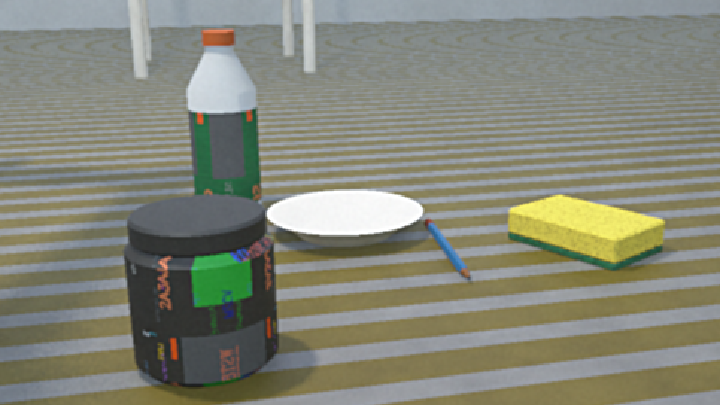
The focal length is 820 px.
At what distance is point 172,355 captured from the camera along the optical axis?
46.7 cm

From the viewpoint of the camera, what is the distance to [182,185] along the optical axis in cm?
92.8

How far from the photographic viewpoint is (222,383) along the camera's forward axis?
1.569ft

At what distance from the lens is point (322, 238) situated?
70.4cm

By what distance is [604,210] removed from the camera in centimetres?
71.1

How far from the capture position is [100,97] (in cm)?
157.1

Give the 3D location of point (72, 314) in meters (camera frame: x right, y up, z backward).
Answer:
(-0.203, -0.080, -0.583)

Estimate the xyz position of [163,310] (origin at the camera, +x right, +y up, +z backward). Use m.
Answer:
(-0.110, -0.061, -0.461)

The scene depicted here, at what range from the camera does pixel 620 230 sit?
65.8 centimetres

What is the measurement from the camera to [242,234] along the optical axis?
46.4 cm

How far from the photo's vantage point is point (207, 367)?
1.537 ft
